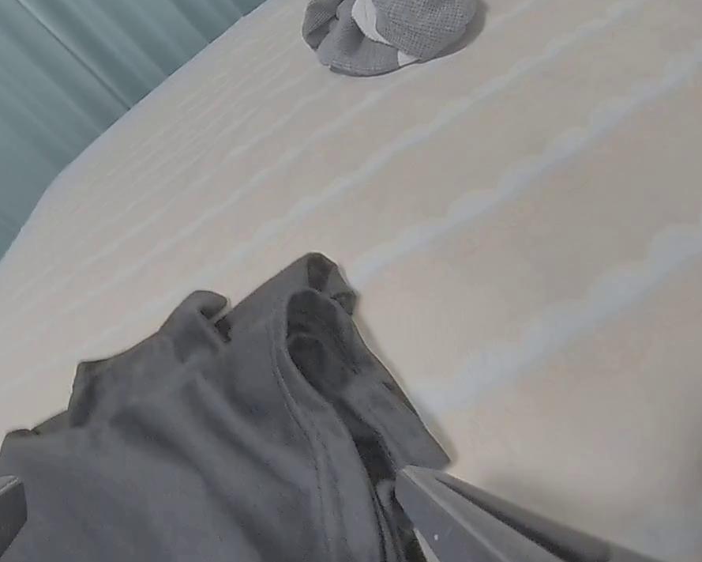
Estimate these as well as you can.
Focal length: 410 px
Q: Depth estimate for the spot at [28, 229], please.
A: 889 mm
Q: Depth estimate for the spot at [396, 57], please.
A: 325 mm
Q: Depth estimate for the spot at [331, 273], please.
A: 213 mm
Q: Depth estimate for the spot at [5, 55], please.
A: 1110 mm
